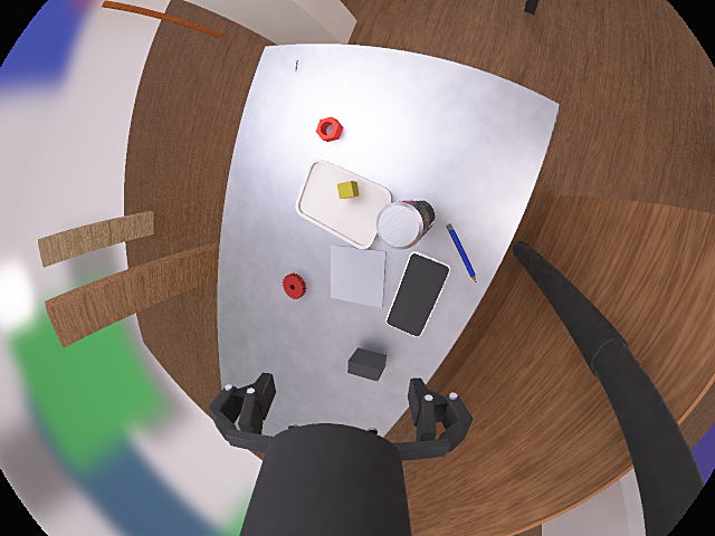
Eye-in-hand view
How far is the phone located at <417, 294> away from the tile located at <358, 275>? 10.9 centimeters
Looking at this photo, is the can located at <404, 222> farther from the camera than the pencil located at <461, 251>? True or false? false
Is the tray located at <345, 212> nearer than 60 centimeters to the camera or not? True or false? true
